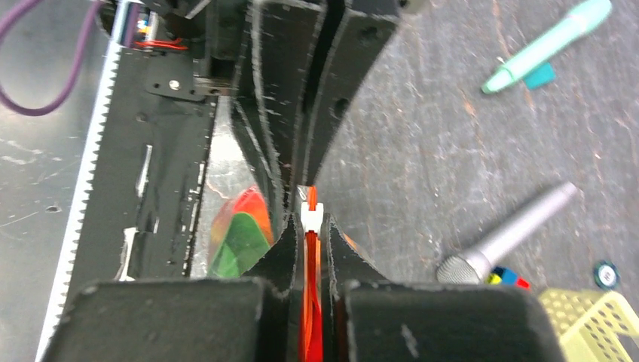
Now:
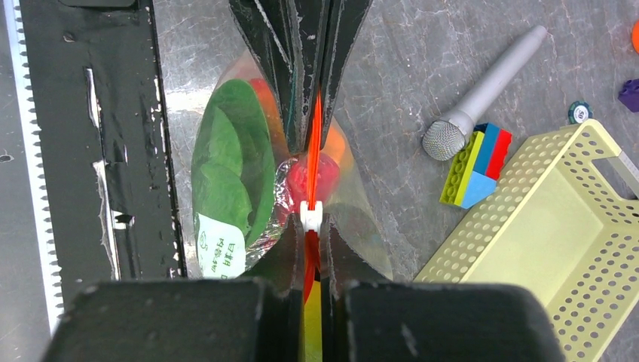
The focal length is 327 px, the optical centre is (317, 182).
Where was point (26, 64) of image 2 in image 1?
[101, 133]
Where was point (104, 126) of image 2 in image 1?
[145, 197]
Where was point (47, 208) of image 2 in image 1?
[72, 261]
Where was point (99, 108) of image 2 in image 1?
[146, 180]
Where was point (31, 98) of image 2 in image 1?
[94, 161]
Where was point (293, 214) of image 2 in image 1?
moved
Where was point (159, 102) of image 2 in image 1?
[199, 185]
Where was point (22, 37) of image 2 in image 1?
[106, 110]
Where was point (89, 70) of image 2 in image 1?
[149, 147]
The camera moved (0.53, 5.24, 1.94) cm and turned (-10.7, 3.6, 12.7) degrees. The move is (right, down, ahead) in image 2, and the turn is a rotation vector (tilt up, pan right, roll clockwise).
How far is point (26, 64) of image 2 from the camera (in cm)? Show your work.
Match in image 1: (101, 133)
Lens distortion: small
Without the rotation = (101, 133) rotated by (10.7, -3.6, -12.7) degrees = (49, 121)
Shift in y = 121 - 64 = 57 px
Pixels from centre = 121 - 182 = -61 px
Depth = (focal length * move down - pixels from centre * move ahead) / shift = (327 * 5.24 - (-61) * 1.94) / 57 = (1713.48 - (-118.34)) / 57 = 1831.82 / 57 = 32.1 cm
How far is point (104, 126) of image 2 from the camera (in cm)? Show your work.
Match in image 1: (145, 197)
Lens distortion: small
Without the rotation = (145, 197) rotated by (10.7, -3.6, -12.7) degrees = (119, 177)
Shift in y = 177 - 126 = 51 px
Pixels from centre = 177 - 182 = -5 px
Depth = (focal length * move down - pixels from centre * move ahead) / shift = (327 * 5.24 - (-5) * 1.94) / 51 = (1713.48 - (-9.7)) / 51 = 1723.18 / 51 = 33.8 cm
